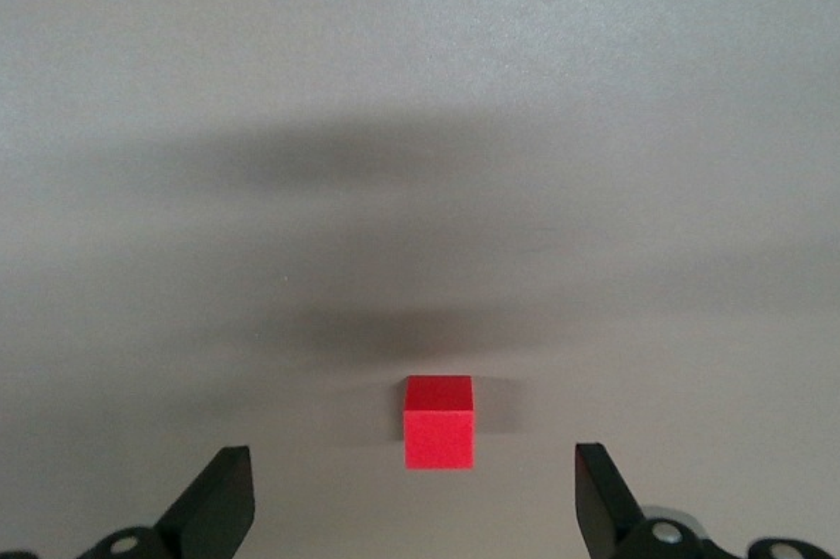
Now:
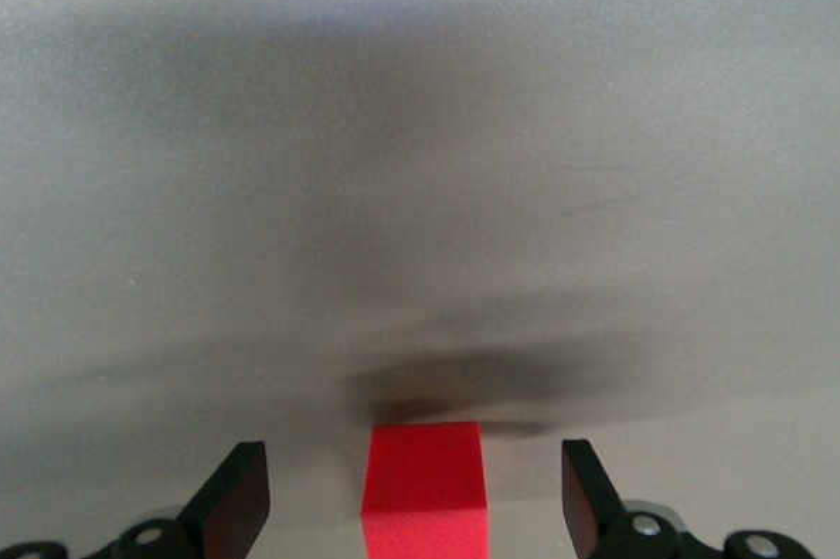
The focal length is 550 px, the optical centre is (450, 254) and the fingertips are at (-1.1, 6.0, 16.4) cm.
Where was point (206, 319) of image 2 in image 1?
[299, 300]
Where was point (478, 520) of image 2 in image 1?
[467, 418]
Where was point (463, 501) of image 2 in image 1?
[459, 408]
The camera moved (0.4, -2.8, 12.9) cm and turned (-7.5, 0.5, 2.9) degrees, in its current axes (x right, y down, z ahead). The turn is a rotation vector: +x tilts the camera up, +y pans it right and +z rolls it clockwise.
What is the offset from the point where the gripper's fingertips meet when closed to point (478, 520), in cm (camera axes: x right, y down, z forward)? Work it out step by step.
Match in image 1: (467, 418)
Lens distortion: small
With the camera's turn undone = (467, 418) rotated by (7.5, -0.5, -2.9) degrees = (468, 341)
Shift in y = 341 - 520 = -179 px
Pixels from centre = 341 - 254 = 87 px
Depth = (focal length * move down - pixels from centre * move ahead) / shift = (550 * (-2.8) - 87 * 12.9) / (-179) = (-1540 - 1122.3) / (-179) = -2662.3 / (-179) = 14.9 cm
Right of the camera = (x - centre x) * depth / focal length = (478 - 450) * 14.9 / 550 = 0.8 cm
Down from the camera = (y - centre y) * depth / focal length = (520 - 254) * 14.9 / 550 = 7.2 cm
Offset = (right, down, depth) - fingertips = (0.8, 7.2, 14.9) - (-1.1, 6.0, 16.4) = (1.9, 1.2, -1.5) cm
Between the fingers? maybe
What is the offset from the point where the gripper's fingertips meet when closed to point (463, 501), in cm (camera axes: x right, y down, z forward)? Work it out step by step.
Match in image 1: (459, 408)
Lens distortion: small
With the camera's turn undone = (459, 408) rotated by (7.5, -0.5, -2.9) degrees = (460, 332)
Shift in y = 332 - 501 = -169 px
Pixels from centre = 332 - 254 = 78 px
Depth = (focal length * move down - pixels from centre * move ahead) / shift = (550 * (-2.8) - 78 * 12.9) / (-169) = (-1540 - 1006.2) / (-169) = -2546.2 / (-169) = 15.1 cm
Right of the camera = (x - centre x) * depth / focal length = (463 - 450) * 15.1 / 550 = 0.4 cm
Down from the camera = (y - centre y) * depth / focal length = (501 - 254) * 15.1 / 550 = 6.8 cm
Offset = (right, down, depth) - fingertips = (0.4, 6.8, 15.1) - (-1.1, 6.0, 16.4) = (1.5, 0.8, -1.3) cm
Between the fingers? yes
